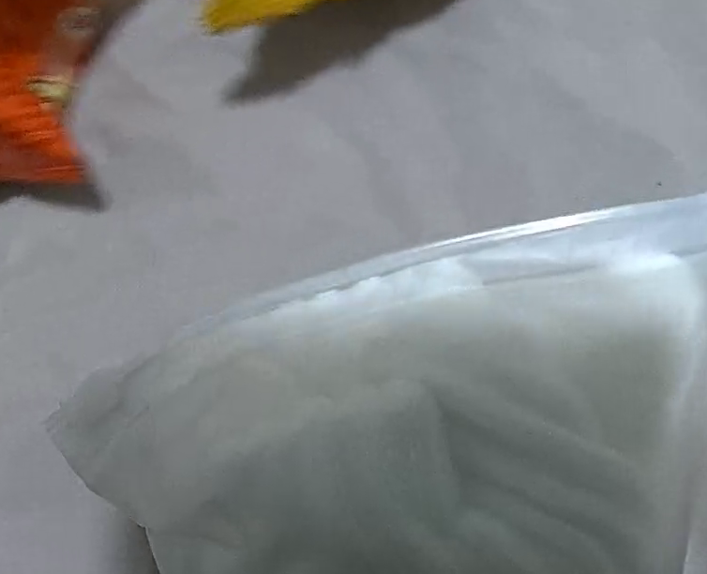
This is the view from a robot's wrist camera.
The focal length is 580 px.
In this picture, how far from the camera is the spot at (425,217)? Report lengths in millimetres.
141
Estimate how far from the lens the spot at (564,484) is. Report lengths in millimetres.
68
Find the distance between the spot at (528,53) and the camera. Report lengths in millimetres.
139
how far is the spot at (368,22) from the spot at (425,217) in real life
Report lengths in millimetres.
56
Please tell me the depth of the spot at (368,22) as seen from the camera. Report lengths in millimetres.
144
